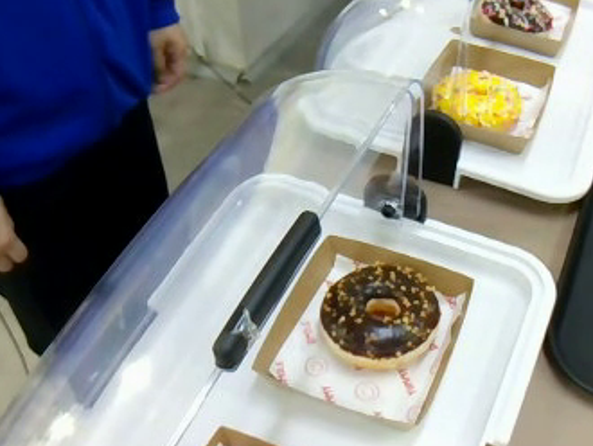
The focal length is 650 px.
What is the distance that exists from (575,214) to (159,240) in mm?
388

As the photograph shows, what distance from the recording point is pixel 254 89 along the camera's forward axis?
212.2cm

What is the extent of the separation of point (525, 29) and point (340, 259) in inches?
16.89

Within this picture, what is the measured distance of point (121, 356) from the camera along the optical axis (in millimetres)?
496

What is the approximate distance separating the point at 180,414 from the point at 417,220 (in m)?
0.25

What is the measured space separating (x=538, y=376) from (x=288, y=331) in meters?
0.20

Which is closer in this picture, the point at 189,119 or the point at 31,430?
the point at 31,430

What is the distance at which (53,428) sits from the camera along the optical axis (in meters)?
0.45

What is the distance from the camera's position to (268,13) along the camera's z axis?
1.95 meters

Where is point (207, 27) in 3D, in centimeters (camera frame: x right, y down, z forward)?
(-28.0, -60.8, 196.2)

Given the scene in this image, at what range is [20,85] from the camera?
650mm

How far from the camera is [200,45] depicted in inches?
80.73

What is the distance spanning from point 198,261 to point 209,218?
4.1 cm

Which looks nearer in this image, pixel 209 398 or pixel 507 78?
pixel 209 398

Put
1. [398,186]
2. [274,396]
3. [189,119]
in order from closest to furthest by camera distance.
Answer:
1. [274,396]
2. [398,186]
3. [189,119]

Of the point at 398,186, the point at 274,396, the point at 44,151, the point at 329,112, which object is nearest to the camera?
the point at 329,112

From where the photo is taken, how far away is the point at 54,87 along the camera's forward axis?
685 mm

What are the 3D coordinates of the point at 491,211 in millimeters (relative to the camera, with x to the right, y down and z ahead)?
(184, -13, 599)

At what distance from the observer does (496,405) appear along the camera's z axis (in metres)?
0.44

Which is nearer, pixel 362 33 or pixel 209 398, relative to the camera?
pixel 209 398

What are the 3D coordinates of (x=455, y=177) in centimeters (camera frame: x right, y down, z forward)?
(15.0, -4.5, 60.8)

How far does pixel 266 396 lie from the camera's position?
0.48m

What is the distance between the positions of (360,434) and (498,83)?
423 millimetres
